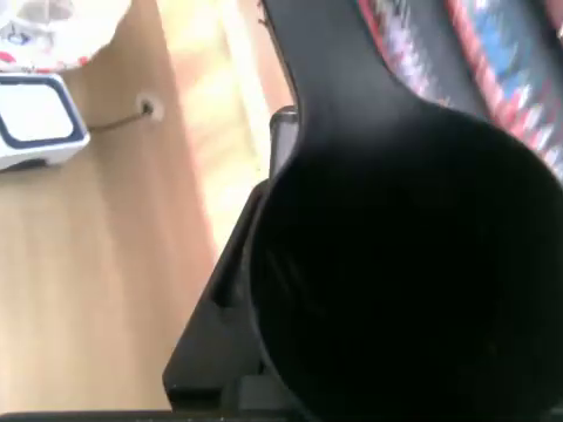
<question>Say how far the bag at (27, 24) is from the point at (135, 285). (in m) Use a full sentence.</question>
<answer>The 3D distance between the bag at (27, 24) and the point at (135, 285) comes to 0.390 m.</answer>
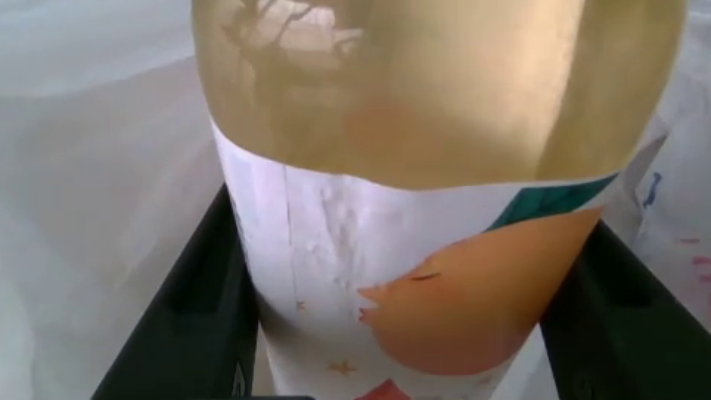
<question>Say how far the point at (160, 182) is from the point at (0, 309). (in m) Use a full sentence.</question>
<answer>The 3D distance between the point at (160, 182) and the point at (0, 309) comes to 0.056 m.</answer>
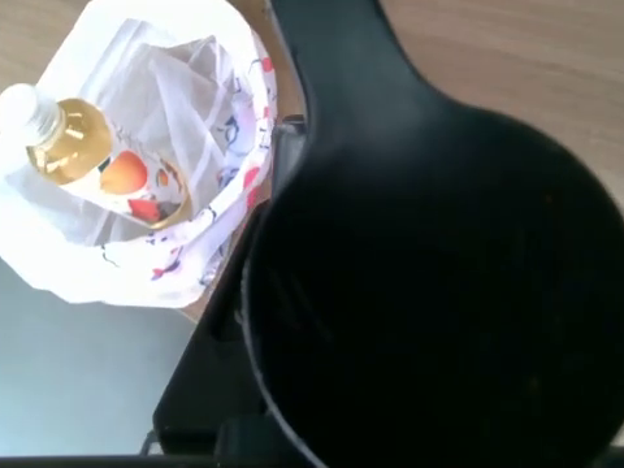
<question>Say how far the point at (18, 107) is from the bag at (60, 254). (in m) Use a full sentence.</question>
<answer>The 3D distance between the point at (18, 107) and the bag at (60, 254) comes to 0.120 m.</answer>
